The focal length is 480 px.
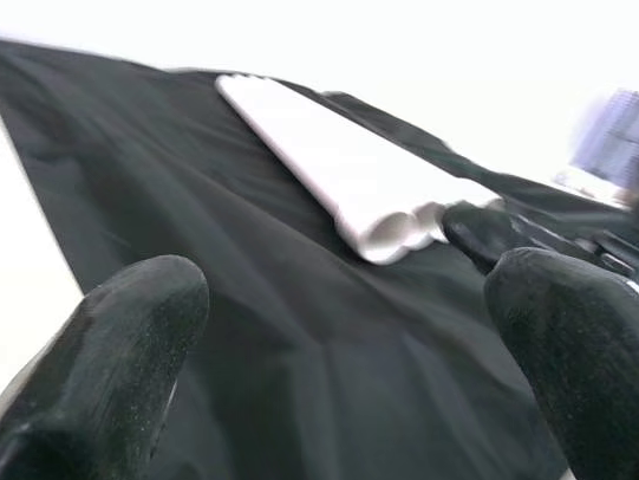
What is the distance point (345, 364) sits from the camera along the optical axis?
233 mm

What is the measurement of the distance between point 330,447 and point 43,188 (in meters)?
0.24

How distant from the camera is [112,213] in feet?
0.99

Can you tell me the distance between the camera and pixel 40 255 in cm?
22.1

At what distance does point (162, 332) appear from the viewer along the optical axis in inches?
2.99

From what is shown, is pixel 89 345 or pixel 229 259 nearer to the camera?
pixel 89 345

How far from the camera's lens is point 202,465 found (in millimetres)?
177

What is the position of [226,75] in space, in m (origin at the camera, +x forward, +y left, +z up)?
(0.744, 0.144, 0.255)

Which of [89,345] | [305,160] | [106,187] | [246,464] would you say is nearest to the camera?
[89,345]

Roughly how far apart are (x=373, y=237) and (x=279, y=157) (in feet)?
0.56

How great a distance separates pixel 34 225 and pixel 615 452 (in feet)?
0.85

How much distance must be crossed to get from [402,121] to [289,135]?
36.0 cm

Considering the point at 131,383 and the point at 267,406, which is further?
the point at 267,406

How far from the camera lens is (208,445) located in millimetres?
184

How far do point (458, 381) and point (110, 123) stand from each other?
1.196 ft

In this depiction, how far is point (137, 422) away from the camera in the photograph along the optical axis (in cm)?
6.7

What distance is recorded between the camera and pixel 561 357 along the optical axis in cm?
7.6

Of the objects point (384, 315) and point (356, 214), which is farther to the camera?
point (356, 214)

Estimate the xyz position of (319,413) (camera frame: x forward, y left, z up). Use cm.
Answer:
(20.7, 0.0, -7.5)

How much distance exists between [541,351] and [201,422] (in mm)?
149

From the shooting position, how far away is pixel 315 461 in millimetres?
188

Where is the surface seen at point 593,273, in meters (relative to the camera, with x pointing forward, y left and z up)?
(0.077, -0.043, -0.005)

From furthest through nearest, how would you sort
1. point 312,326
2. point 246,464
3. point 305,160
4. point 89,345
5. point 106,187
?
point 305,160
point 106,187
point 312,326
point 246,464
point 89,345
